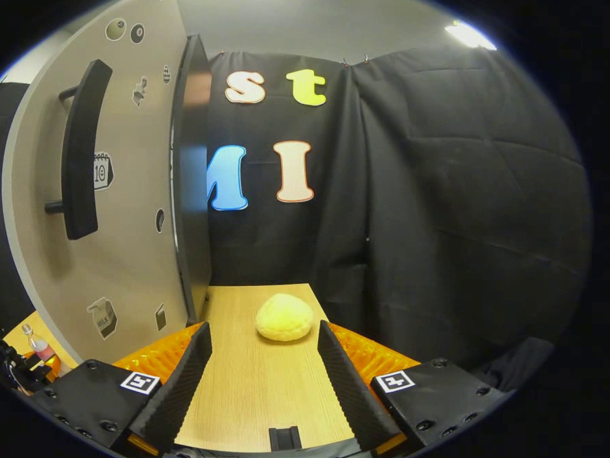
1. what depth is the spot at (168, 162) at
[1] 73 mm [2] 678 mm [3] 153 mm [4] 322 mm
4
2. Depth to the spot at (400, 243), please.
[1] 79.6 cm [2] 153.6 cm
1
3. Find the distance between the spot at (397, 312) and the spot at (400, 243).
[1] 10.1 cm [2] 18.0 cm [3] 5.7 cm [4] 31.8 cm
4
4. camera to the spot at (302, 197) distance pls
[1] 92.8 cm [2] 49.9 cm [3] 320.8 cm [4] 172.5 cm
1
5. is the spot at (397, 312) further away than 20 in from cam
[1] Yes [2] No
1
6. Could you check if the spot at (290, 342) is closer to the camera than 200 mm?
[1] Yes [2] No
2
